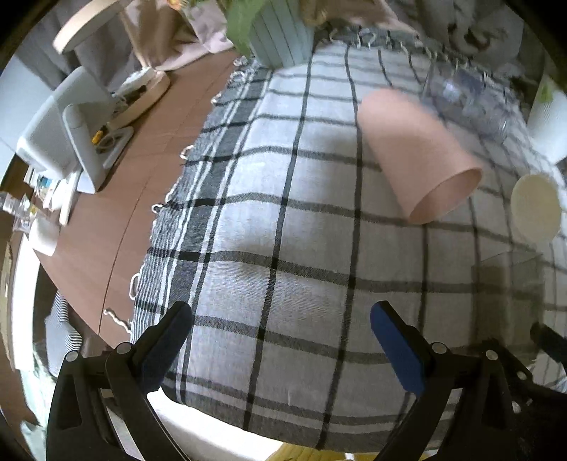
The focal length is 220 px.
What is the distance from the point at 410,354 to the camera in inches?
2.47

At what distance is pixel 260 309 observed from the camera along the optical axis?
15.4cm

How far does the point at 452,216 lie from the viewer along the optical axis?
0.149 meters

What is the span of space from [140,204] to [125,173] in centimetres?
8.6

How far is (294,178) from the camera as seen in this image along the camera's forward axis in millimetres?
186

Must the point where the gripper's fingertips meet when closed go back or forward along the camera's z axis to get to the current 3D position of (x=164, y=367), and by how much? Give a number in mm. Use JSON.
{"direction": "back", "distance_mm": 62}

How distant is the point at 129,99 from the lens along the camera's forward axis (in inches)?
11.21

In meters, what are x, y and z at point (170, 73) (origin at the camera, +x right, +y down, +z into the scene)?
(-0.276, -0.416, 0.372)

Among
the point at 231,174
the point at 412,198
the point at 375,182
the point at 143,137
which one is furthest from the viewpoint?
the point at 143,137

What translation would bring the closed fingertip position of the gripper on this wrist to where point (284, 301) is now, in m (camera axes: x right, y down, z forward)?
(0.003, 0.009, 0.023)

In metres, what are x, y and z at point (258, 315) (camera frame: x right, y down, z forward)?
(-0.017, 0.056, 0.153)

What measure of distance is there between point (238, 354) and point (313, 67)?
37.3 cm

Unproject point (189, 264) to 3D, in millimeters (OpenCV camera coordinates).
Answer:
(-79, 21, 177)

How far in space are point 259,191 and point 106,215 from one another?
0.232 metres

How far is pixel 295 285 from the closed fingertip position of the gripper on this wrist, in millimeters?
28

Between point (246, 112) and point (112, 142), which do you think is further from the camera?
point (112, 142)

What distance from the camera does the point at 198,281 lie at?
6.69 inches

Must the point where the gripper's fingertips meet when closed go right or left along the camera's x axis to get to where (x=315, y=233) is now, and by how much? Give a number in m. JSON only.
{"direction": "right", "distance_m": 0.027}

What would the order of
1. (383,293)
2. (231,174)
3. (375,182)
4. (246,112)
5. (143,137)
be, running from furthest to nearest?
(143,137) → (246,112) → (231,174) → (375,182) → (383,293)

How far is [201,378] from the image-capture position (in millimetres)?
142

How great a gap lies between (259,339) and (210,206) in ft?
0.403

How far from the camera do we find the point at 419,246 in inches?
5.83

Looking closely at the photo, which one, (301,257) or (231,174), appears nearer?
(301,257)

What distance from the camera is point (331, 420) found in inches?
4.57

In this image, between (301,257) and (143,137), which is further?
(143,137)

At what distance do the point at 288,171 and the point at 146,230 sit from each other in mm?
162

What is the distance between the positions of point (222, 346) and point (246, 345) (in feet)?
0.065
